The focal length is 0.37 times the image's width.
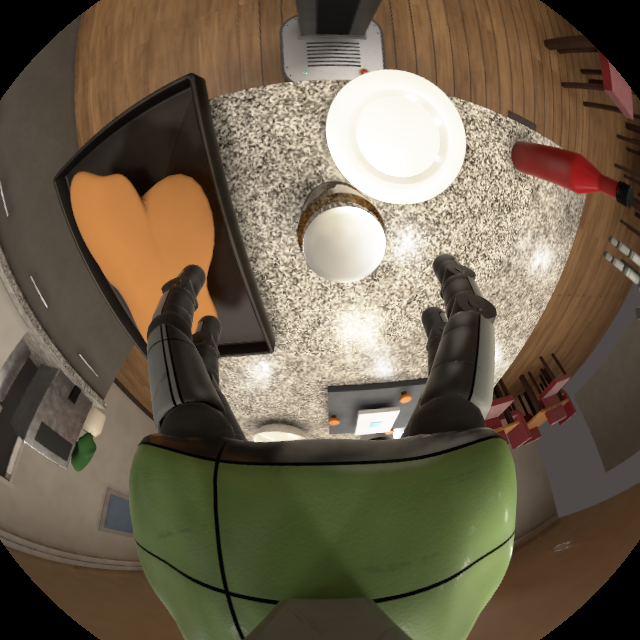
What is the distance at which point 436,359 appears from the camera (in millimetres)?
62

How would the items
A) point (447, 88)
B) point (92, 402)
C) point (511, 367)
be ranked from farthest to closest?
1. point (511, 367)
2. point (92, 402)
3. point (447, 88)

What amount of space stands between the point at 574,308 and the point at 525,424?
1757 millimetres

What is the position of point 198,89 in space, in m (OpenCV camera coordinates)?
(-0.194, -0.368, 0.205)

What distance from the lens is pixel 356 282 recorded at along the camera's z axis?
50.8 centimetres

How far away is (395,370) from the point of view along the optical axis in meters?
0.721

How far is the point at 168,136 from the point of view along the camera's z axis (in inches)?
10.76

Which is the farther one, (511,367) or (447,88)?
(511,367)

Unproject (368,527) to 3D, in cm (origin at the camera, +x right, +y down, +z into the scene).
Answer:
(0.6, 2.6, 2.1)

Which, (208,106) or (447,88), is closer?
(208,106)

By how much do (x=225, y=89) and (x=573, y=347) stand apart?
17.728 ft

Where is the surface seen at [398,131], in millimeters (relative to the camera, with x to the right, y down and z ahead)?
(136, -326, 296)

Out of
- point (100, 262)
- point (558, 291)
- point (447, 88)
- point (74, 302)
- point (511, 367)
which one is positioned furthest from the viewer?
point (511, 367)

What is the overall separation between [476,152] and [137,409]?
4.641 metres

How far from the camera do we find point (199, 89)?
207 millimetres

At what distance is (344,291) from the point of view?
52.4 cm

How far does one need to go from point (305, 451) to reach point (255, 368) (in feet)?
2.331

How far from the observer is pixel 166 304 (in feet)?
0.273

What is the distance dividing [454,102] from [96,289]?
2229 mm

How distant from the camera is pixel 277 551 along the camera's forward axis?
0.018m

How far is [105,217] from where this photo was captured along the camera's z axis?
238mm

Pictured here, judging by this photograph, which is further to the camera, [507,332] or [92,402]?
[92,402]

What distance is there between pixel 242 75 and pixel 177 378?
152.4 centimetres
